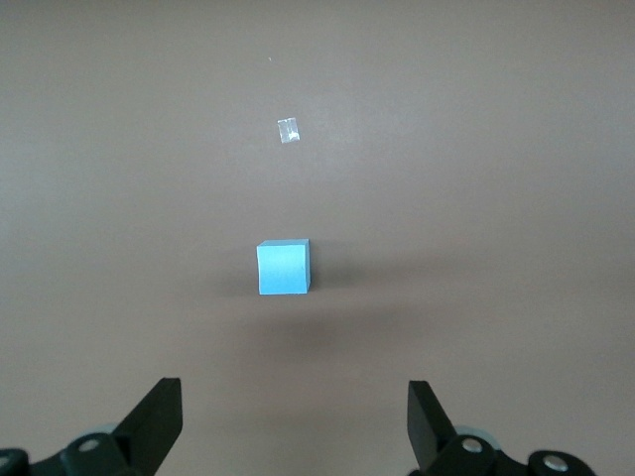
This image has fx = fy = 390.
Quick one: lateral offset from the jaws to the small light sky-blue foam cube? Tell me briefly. 3.5 centimetres left, more or less.
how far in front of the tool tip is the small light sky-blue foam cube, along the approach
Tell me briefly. Close to 30.2 centimetres.
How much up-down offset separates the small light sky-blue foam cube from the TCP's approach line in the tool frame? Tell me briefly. Moving 1.7 centimetres up aligns it.
